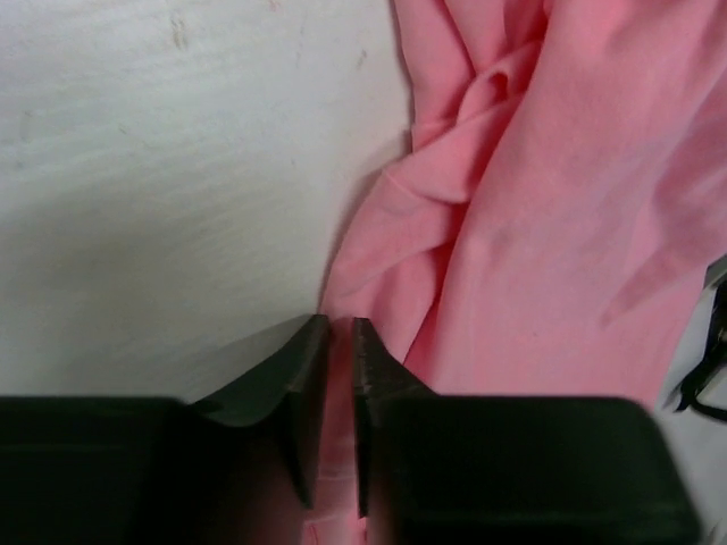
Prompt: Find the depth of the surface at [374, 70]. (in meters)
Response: approx. 0.136m

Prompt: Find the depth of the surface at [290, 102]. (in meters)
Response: approx. 0.125m

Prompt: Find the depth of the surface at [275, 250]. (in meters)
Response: approx. 0.136m

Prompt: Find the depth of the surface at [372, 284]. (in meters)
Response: approx. 0.151m

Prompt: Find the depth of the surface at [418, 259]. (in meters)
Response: approx. 0.154m

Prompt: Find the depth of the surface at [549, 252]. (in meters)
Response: approx. 0.170m

